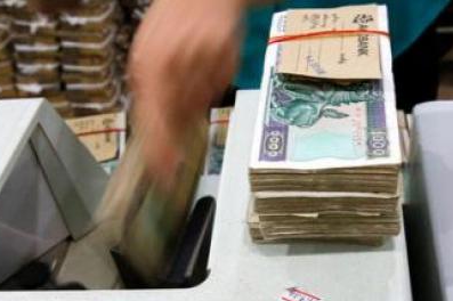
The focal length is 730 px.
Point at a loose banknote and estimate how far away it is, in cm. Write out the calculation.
Location: (325, 116)
Opposite edges: (258, 115), (396, 118)
Apparent size = sqrt((396 - 258)^2 + (118 - 115)^2) = 138 px
Real size ≈ 6.6 cm
Depth = focal length * real size / apparent size = 730 * 6.6 / 138 = 34.9 cm
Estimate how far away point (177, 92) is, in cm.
37.3
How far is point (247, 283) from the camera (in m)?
0.349
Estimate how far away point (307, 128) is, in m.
0.352
